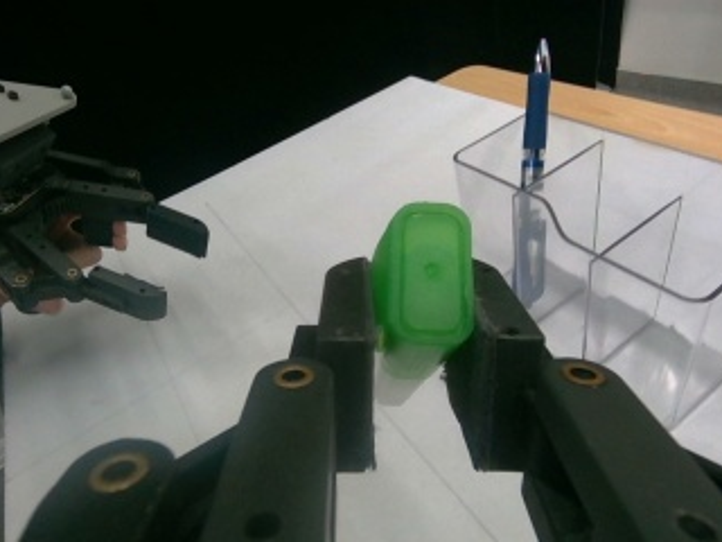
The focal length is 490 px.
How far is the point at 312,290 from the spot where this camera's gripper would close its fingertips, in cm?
24.4

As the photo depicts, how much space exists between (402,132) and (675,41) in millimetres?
1548

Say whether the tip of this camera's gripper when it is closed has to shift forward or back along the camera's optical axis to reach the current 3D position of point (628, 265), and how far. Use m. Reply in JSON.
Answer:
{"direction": "forward", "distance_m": 0.101}

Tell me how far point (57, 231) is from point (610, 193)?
0.328m

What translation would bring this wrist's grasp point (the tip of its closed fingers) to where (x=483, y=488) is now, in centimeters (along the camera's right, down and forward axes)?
(4.6, 9.2, 10.8)

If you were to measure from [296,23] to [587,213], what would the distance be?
945 millimetres

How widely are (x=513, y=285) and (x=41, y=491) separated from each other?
0.944ft

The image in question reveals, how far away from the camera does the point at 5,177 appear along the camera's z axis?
0.263 m

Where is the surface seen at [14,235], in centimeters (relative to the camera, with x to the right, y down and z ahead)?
(-18.1, -1.8, 25.6)

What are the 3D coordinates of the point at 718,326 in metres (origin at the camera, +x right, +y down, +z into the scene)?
(0.134, 0.021, 0.181)

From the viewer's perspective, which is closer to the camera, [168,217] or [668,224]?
[668,224]

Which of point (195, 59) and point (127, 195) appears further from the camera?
point (195, 59)

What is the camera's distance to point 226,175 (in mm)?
522

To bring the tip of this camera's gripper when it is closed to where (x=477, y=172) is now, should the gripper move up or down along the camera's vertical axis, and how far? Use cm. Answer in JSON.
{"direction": "up", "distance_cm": 5.2}

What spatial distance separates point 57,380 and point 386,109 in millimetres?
408

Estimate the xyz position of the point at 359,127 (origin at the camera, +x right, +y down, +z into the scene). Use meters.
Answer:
(-0.001, -0.155, 0.529)

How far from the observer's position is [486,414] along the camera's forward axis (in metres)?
0.077

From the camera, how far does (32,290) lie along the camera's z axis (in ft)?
0.810

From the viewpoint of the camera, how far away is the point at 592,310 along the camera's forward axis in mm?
210

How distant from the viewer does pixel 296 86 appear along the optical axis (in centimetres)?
108.0

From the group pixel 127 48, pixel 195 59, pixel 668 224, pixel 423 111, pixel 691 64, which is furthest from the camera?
pixel 691 64

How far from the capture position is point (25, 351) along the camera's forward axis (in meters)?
0.377

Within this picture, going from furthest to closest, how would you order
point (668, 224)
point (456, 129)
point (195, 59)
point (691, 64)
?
point (691, 64) > point (195, 59) > point (456, 129) > point (668, 224)

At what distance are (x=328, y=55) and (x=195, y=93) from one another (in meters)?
0.315

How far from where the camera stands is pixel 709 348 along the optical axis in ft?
0.623

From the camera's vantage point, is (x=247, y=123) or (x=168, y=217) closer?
(x=168, y=217)

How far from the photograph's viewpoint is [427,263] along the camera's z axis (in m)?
0.086
